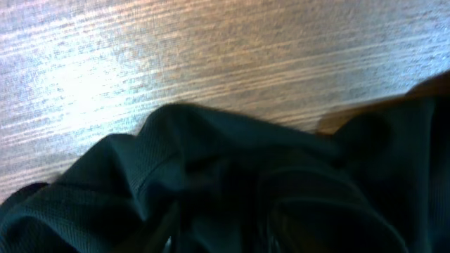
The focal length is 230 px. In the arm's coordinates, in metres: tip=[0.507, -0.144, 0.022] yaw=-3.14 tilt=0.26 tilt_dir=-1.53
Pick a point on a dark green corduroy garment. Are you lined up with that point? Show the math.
Dark green corduroy garment: at (268, 187)
Spot straight below the gripper: (223, 189)
Error right in the picture ≈ 0.021 m
Error up in the picture ≈ 0.004 m
Picture right, in the arm's axes = (cos(yaw), sin(yaw)) = (cos(-3.14), sin(-3.14)) = (-1.000, -0.002)
Picture up, in the arm's axes = (-sin(yaw), cos(yaw)) = (0.002, -1.000)
Move = error right × picture right + error up × picture up = 0.021 × (-1.000, -0.002) + 0.004 × (0.002, -1.000) = (-0.021, -0.004) m
Target = tip + move = (0.507, -0.144) + (-0.021, -0.004) = (0.486, -0.148) m
Distance to move = √((-0.021)² + (-0.004)²) = 0.021 m
Lined up (within 0.02 m)? 0.021 ≥ 0.02, so no
